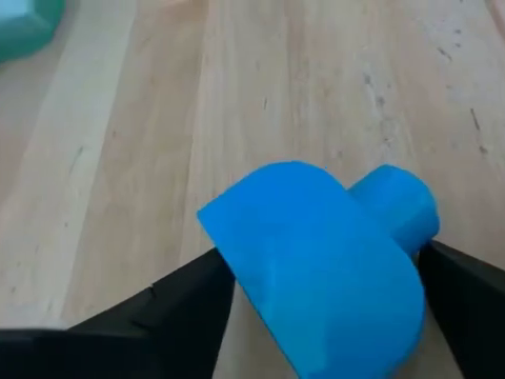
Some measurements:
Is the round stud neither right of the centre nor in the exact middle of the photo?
no
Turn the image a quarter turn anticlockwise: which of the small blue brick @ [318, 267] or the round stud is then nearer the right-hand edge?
the small blue brick
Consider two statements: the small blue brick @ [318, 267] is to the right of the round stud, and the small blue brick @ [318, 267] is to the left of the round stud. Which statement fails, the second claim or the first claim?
the first claim
